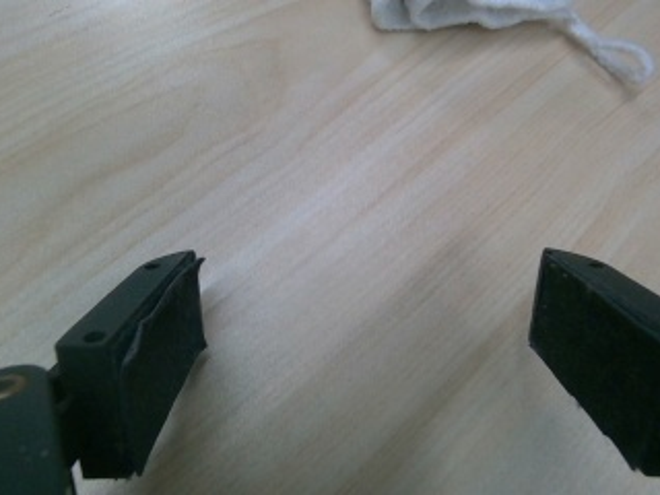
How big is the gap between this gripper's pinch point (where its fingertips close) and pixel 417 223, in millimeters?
25

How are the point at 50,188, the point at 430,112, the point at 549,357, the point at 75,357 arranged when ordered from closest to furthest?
the point at 75,357 < the point at 549,357 < the point at 50,188 < the point at 430,112

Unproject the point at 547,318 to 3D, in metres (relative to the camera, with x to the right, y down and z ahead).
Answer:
(0.044, 0.014, 0.091)

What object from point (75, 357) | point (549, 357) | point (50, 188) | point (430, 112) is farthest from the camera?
point (430, 112)

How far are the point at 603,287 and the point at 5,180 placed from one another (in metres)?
0.139

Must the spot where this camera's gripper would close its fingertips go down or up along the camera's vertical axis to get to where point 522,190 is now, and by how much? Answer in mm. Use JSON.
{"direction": "up", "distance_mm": 25}

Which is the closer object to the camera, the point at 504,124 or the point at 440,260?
the point at 440,260

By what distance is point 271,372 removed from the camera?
106 mm

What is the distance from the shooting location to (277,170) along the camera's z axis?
12.6cm

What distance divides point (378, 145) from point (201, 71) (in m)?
0.059

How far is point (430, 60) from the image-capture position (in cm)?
15.0

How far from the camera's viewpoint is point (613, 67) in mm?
159

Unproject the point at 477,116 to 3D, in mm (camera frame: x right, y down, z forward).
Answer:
(47, -42, 143)

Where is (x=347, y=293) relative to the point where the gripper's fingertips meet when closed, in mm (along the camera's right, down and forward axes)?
(-4, 4, 2)

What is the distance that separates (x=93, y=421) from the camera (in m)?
0.062

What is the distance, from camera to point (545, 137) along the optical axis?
0.144 meters

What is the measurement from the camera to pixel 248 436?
0.100 meters

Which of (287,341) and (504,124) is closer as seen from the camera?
(287,341)

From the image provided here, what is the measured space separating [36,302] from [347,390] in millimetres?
77

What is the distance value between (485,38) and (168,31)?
4.23 inches

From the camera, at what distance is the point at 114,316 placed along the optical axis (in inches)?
2.61

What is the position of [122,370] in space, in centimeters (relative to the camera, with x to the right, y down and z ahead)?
(-2.9, 1.7, 6.2)

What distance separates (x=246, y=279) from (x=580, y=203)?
0.334 feet

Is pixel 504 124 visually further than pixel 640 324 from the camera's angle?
Yes

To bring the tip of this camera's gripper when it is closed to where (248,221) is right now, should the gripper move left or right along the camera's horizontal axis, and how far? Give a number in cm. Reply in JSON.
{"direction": "left", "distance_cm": 3.0}

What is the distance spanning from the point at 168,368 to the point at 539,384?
0.294ft

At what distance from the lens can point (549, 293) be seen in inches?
3.53
